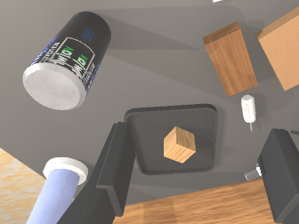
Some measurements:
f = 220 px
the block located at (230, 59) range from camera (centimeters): 29.3
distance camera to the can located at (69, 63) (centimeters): 20.8
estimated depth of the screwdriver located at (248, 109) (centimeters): 35.7
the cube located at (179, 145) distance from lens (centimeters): 39.1
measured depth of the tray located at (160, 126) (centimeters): 42.4
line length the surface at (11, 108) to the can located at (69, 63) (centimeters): 27.1
